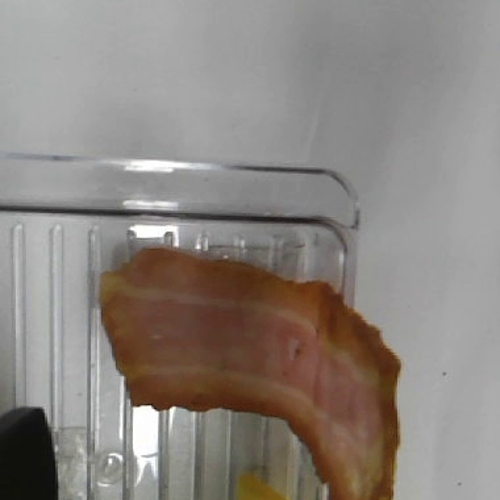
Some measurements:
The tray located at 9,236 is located 13 cm from the end effector's fingertips.
